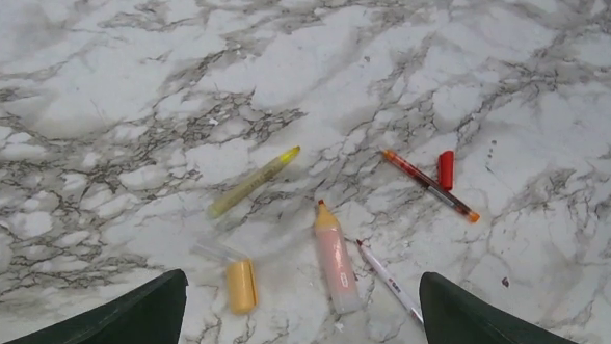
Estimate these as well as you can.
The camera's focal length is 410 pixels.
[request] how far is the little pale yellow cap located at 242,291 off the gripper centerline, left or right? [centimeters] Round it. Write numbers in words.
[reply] Left: six centimetres.
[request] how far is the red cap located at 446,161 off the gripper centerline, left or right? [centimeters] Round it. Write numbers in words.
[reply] Right: thirteen centimetres.
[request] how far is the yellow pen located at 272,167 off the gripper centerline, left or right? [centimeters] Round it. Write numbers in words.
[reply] Left: four centimetres.
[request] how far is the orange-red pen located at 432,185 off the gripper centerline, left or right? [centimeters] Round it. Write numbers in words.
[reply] Right: twelve centimetres.
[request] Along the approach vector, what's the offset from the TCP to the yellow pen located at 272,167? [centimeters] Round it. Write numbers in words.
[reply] Twenty centimetres.
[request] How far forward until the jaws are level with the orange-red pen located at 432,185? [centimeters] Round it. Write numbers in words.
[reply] Twenty-one centimetres.
